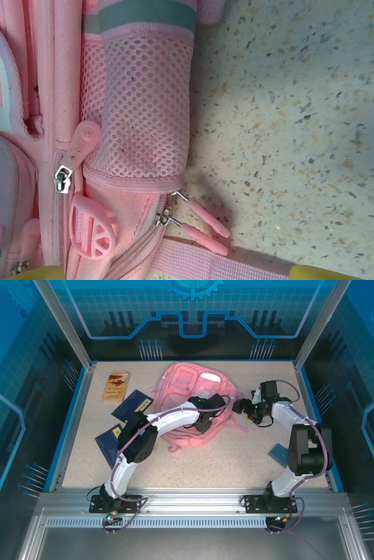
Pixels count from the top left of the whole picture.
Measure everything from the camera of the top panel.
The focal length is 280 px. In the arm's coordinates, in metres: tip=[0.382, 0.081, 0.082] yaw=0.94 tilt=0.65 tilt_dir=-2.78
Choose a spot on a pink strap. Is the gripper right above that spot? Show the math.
Pink strap: pixel (243, 276)
Spot straight below the gripper: (246, 224)
Error right in the picture ≈ -0.001 m
Error up in the picture ≈ -0.031 m
Picture right, in the arm's axes = (cos(yaw), sin(yaw)) = (cos(0.94), sin(0.94)) = (0.590, 0.808)
Picture up, in the arm's axes = (-sin(yaw), cos(yaw)) = (-0.808, 0.590)
Move = error right × picture right + error up × picture up = -0.001 × (0.590, 0.808) + (-0.031) × (-0.808, 0.590) = (0.024, -0.019) m
Goal = tip + move = (0.382, 0.081) + (0.024, -0.019) = (0.406, 0.062) m
Distance to move = √(0.024² + (-0.019)²) = 0.031 m
Lined up (within 0.02 m)? 0.031 ≥ 0.02, so no
